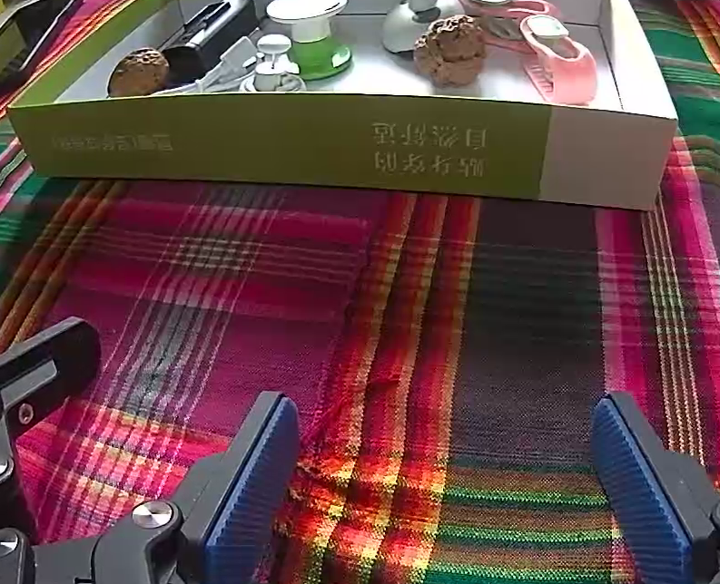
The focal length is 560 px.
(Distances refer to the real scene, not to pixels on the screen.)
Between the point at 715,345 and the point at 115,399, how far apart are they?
0.159 m

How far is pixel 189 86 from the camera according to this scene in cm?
22.1

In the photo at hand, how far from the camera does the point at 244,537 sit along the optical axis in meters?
0.085

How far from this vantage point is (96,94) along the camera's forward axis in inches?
9.24

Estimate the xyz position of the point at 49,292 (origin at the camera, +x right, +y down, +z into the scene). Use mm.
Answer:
(-105, 1, 168)

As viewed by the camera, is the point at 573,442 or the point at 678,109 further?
the point at 678,109

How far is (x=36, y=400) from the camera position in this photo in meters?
0.113

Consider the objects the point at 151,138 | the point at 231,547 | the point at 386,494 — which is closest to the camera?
the point at 231,547

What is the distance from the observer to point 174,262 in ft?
0.552

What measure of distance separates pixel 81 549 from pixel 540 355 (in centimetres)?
10.9

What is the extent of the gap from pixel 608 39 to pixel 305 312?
0.621 feet

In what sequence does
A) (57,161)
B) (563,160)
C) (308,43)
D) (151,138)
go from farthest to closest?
(308,43), (57,161), (151,138), (563,160)

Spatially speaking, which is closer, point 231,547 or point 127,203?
point 231,547

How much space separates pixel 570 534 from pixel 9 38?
0.459 metres

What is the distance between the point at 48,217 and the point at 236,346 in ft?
0.367

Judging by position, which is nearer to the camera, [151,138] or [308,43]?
[151,138]

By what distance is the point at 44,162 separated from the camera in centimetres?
20.0

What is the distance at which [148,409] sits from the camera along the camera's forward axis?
13.5 centimetres

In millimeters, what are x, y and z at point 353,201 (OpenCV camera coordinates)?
(-2, -28, 176)

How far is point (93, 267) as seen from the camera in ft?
0.562

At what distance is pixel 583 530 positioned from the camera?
0.334 ft

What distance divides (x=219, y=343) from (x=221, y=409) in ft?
0.067

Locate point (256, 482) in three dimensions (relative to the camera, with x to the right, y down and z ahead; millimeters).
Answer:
(-19, 33, 93)
